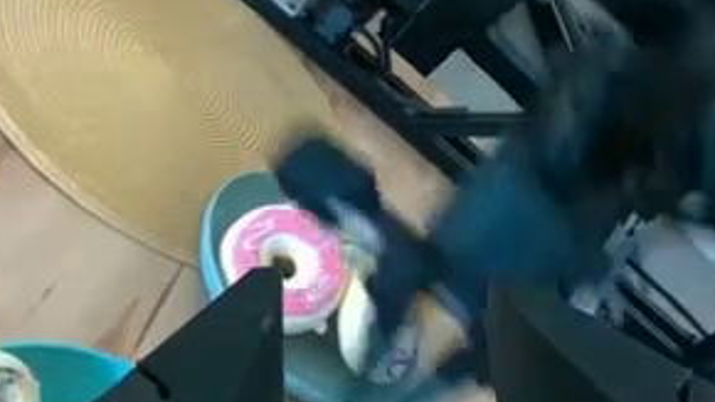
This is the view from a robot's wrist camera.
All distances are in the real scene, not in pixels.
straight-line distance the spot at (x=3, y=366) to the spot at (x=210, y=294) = 0.150 meters
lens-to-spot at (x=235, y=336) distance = 0.083 meters
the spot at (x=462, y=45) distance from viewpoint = 1.076 meters
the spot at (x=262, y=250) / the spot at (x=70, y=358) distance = 0.145 meters
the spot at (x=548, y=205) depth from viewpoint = 0.313 meters
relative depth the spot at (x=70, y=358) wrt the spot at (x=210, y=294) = -0.102 meters
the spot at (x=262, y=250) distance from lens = 0.486 meters
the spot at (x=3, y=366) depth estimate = 0.337 meters
